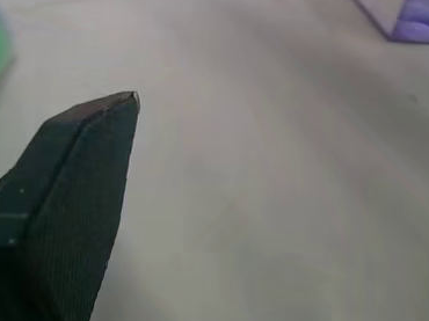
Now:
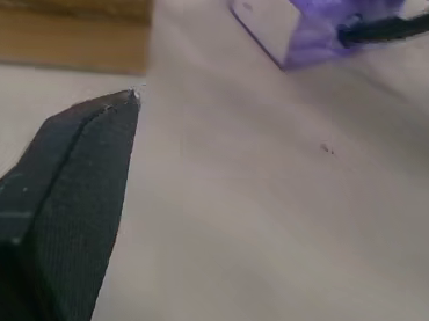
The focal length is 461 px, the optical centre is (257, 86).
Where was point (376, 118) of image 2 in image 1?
out of view
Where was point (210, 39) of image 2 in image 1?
[328, 10]
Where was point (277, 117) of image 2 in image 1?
[376, 70]
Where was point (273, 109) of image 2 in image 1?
[373, 64]
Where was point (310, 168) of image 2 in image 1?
[398, 107]
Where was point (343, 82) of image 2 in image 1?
out of view
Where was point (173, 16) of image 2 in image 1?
out of view
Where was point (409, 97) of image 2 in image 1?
out of view
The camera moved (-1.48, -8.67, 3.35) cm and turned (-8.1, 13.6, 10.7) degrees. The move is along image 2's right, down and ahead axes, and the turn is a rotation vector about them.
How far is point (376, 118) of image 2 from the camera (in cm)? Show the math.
Same point in image 1: out of view, so can't triangulate
Depth by eye ≈ 31.0 cm
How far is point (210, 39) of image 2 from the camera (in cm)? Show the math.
Same point in image 1: (328, 10)
Lens distortion: small
With the camera's turn undone = (328, 10) rotated by (8.1, -13.6, -10.7) degrees = (197, -60)
Shift in y = -60 − 39 = -99 px
Pixels from centre = -60 − 86 = -146 px
Depth = (focal length × move down − pixels from centre × move ahead) ÷ shift = (461 × (-8.67) − (-146) × 3.35) ÷ (-99) = (-3996.87 − (-489.1)) ÷ (-99) = -3507.77 ÷ (-99) = 35.4 cm
